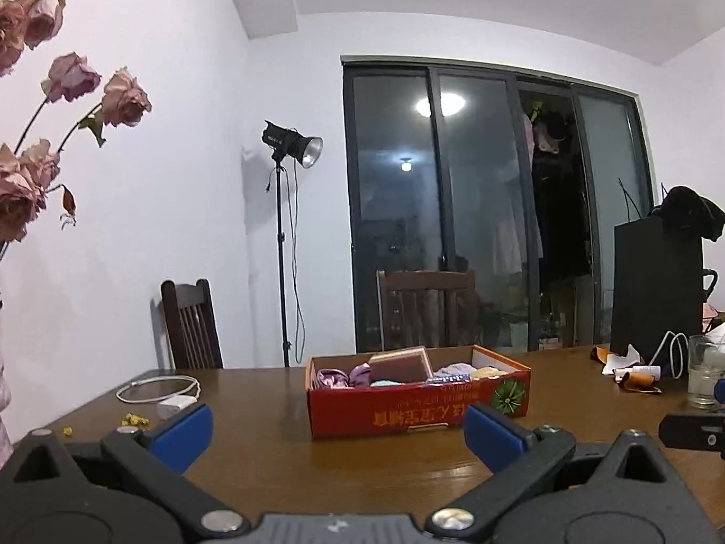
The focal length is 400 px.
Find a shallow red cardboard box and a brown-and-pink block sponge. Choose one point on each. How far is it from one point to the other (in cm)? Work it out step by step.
Shallow red cardboard box: at (418, 406), depth ≈ 52.5 cm
Brown-and-pink block sponge: at (402, 366), depth ≈ 66.3 cm
Difference in the image plane ≈ 3.6 cm
Depth difference = 66.3 - 52.5 = 13.8 cm
Distance = sqrt(difference in the image plane^2 + depth difference^2) = sqrt(3.6^2 + 13.8^2) = 14.3 cm
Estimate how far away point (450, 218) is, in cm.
233.8
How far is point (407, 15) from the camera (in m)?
2.097
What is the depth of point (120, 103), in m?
0.408
